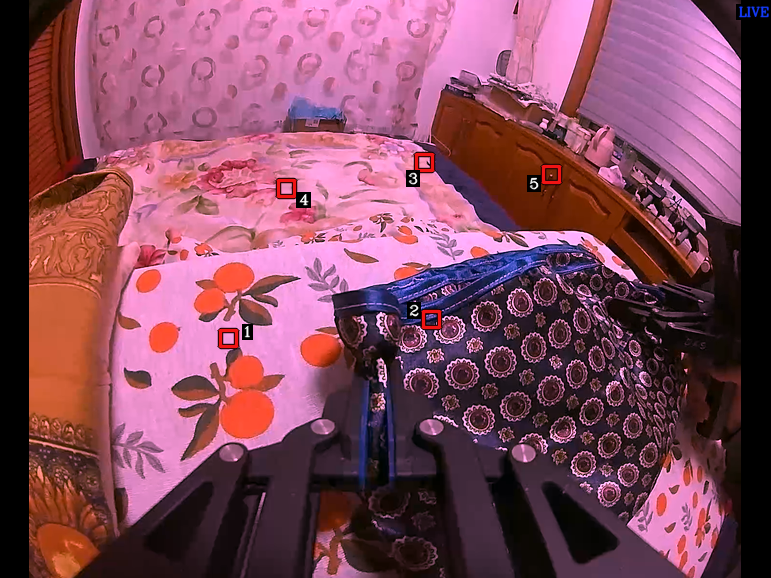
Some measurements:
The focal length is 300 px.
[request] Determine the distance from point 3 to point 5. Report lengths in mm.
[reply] 651
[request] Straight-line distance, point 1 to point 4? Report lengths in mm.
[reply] 725
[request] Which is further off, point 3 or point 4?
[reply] point 3
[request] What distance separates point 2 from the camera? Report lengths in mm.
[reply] 156
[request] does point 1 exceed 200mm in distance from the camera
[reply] no
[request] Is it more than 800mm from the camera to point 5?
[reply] yes
